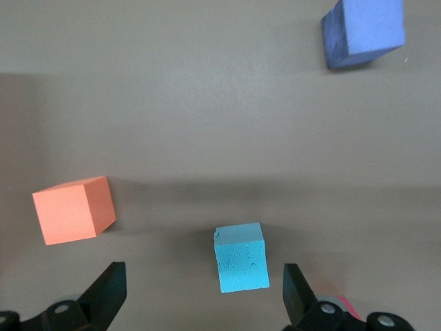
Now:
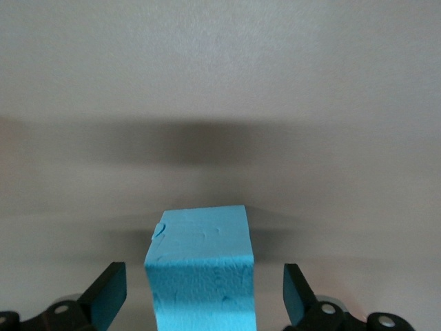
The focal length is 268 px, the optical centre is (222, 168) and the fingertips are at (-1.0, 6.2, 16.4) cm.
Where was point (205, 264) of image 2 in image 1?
[242, 245]
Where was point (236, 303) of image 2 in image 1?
[257, 266]
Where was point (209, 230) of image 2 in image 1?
[242, 233]
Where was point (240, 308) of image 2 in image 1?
[260, 269]
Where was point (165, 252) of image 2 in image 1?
[223, 242]
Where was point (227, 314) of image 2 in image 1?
[253, 273]
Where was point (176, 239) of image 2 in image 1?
[226, 238]
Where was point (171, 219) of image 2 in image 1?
[221, 230]
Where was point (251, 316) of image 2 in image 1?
[266, 274]
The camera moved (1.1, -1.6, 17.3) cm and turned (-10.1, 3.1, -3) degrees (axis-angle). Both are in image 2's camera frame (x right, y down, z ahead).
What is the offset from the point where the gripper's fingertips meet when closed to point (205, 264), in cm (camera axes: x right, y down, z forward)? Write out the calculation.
Match in image 1: (242, 245)
Lens distortion: small
Corrected for the turn = (242, 245) rotated by (10.1, -3.1, 3) degrees = (224, 196)
Parallax in y = 196 - 264 = -68 px
Pixels from centre = 196 - 168 = 28 px
Depth = (focal length * move down - pixels from centre * move ahead) / parallax = (268 * (-1.6) - 28 * 17.3) / (-68) = (-428.8 - 484.4) / (-68) = -913.2 / (-68) = 13.4 cm
Right of the camera = (x - centre x) * depth / focal length = (205 - 222) * 13.4 / 268 = -0.9 cm
Down from the camera = (y - centre y) * depth / focal length = (264 - 168) * 13.4 / 268 = 4.8 cm
From the fingertips = (right, down, depth) - fingertips = (-0.9, 4.8, 13.4) - (-1.0, 6.2, 16.4) = (0.1, -1.4, -3.0) cm
Between the fingers? maybe
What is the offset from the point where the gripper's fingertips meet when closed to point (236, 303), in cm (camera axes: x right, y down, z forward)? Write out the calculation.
Match in image 1: (257, 266)
Lens distortion: small
Corrected for the turn = (257, 266) rotated by (10.1, -3.1, 3) degrees = (237, 216)
Parallax in y = 216 - 303 = -87 px
Pixels from centre = 216 - 168 = 48 px
Depth = (focal length * move down - pixels from centre * move ahead) / parallax = (268 * (-1.6) - 48 * 17.3) / (-87) = (-428.8 - 830.4) / (-87) = -1259.2 / (-87) = 14.5 cm
Right of the camera = (x - centre x) * depth / focal length = (236 - 222) * 14.5 / 268 = 0.8 cm
Down from the camera = (y - centre y) * depth / focal length = (303 - 168) * 14.5 / 268 = 7.3 cm
From the fingertips = (right, down, depth) - fingertips = (0.8, 7.3, 14.5) - (-1.0, 6.2, 16.4) = (1.8, 1.1, -1.9) cm
Between the fingers? yes
